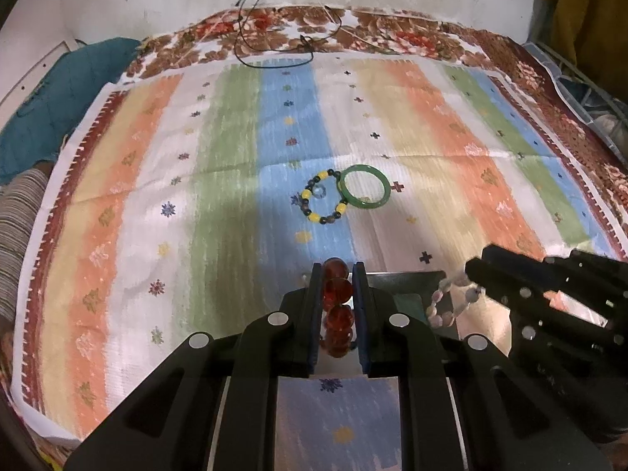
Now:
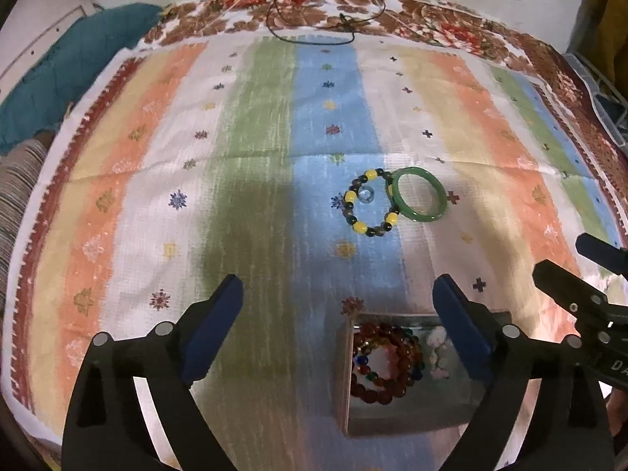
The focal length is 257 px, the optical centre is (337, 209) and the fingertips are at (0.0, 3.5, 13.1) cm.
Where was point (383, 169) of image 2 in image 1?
[333, 169]
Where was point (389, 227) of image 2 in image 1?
[338, 215]
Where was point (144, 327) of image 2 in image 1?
[144, 313]
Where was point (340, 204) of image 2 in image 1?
[298, 201]
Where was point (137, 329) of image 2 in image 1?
[138, 315]
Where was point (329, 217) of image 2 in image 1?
[289, 212]
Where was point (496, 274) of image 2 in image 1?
[441, 248]
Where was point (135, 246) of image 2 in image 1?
[134, 250]
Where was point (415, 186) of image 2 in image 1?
[362, 181]
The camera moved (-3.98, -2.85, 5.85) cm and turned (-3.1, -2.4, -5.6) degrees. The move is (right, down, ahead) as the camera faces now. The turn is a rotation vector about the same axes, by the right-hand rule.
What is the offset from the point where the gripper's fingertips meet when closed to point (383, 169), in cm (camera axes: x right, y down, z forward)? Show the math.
Match in image 1: (333, 169)
Lens distortion: small
Corrected for the turn = (333, 169) rotated by (3.1, 2.4, 5.6) degrees = (348, 155)
Parallax in x = 348 − 383 = -35 px
Pixels from centre = 348 − 337 = 11 px
Depth = (focal length × move right − pixels from centre × move ahead) / parallax = (257 × (-3.98) − 11 × 5.85) / (-35) = (-1022.86 − 64.35) / (-35) = -1087.21 / (-35) = 31.1 cm
Right of the camera = (x − centre x) × depth / focal length = (383 − 337) × 31.1 / 257 = 5.6 cm
Down from the camera = (y − centre y) × depth / focal length = (169 − 209) × 31.1 / 257 = -4.8 cm
From the fingertips = (right, down, depth) − fingertips = (5.6, -4.8, 31.1) − (0.0, 3.5, 13.1) = (5.6, -8.3, 18.0) cm
Would the fingertips close on that exact spot? no
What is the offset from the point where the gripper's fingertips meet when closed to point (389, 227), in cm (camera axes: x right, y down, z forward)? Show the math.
Match in image 1: (338, 215)
Lens distortion: small
Corrected for the turn = (338, 215) rotated by (3.1, 2.4, 5.6) degrees = (349, 202)
Parallax in x = 349 − 389 = -40 px
Pixels from centre = 349 − 337 = 12 px
Depth = (focal length × move right − pixels from centre × move ahead) / parallax = (257 × (-3.98) − 12 × 5.85) / (-40) = (-1022.86 − 70.2) / (-40) = -1093.06 / (-40) = 27.3 cm
Right of the camera = (x − centre x) × depth / focal length = (389 − 337) × 27.3 / 257 = 5.5 cm
Down from the camera = (y − centre y) × depth / focal length = (227 − 209) × 27.3 / 257 = 1.9 cm
From the fingertips = (right, down, depth) − fingertips = (5.5, 1.9, 27.3) − (0.0, 3.5, 13.1) = (5.5, -1.6, 14.2) cm
Would the fingertips close on that exact spot? no
